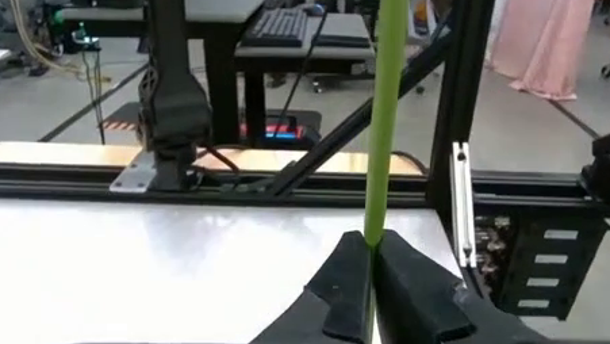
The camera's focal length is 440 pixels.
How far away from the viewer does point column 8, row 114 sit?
3.32 metres
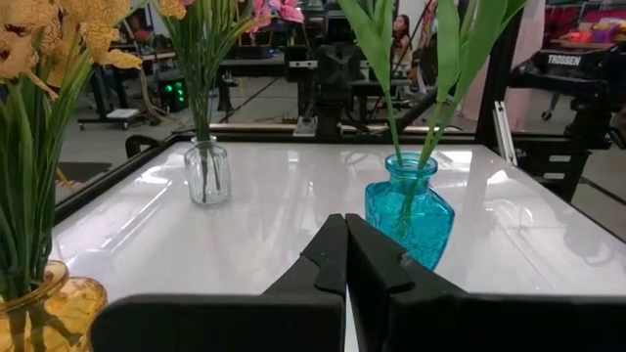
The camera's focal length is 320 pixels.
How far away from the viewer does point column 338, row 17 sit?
0.55 metres
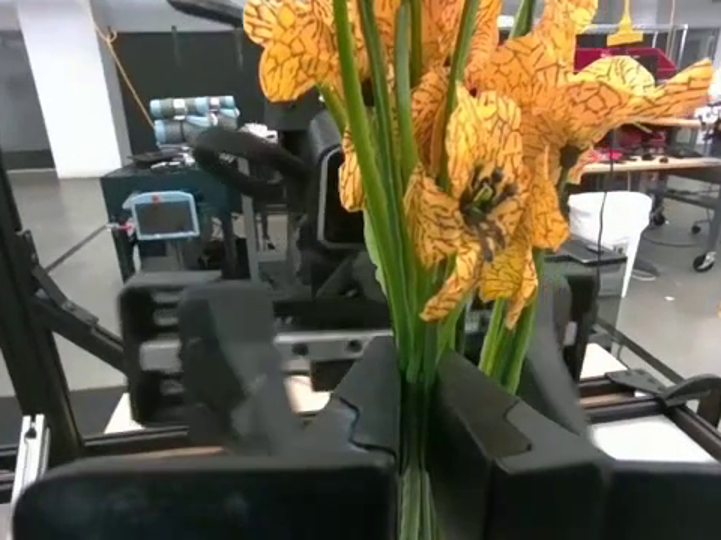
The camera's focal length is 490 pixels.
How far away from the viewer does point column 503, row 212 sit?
0.09 metres
